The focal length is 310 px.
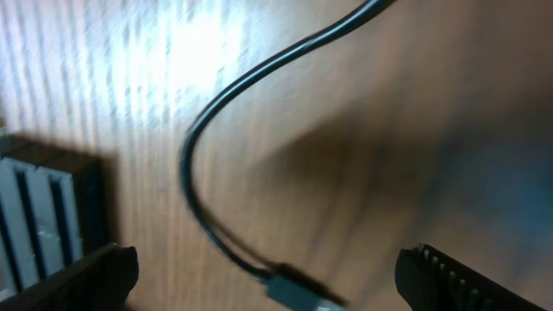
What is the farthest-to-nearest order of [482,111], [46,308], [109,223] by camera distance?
[109,223] → [482,111] → [46,308]

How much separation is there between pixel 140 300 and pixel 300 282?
0.105 metres

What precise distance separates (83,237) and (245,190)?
0.090m

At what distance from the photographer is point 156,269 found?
7.01 inches

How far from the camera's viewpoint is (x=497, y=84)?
0.108 meters

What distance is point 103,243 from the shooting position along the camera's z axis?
17.3cm

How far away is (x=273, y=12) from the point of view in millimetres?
113

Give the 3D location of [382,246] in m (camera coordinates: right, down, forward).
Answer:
(0.047, 0.041, 0.141)

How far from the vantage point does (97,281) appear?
3.31 inches

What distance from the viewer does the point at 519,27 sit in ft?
0.328

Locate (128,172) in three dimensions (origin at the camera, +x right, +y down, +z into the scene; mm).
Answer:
(-75, 9, 155)

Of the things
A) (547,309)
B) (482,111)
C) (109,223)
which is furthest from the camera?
(109,223)

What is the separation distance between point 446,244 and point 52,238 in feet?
0.620

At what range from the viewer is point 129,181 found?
6.19 inches

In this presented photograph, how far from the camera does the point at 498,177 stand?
0.392 ft

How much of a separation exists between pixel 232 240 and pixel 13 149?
0.118 m

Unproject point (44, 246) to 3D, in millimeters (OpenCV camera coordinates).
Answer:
(-122, 48, 160)

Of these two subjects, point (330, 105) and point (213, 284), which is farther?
point (213, 284)

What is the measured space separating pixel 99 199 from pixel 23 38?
3.28 inches

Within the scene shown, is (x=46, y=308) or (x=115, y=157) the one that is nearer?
(x=46, y=308)

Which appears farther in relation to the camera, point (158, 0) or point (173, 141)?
point (173, 141)

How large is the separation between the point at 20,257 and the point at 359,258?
7.11 inches

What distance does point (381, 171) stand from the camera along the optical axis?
12.8cm
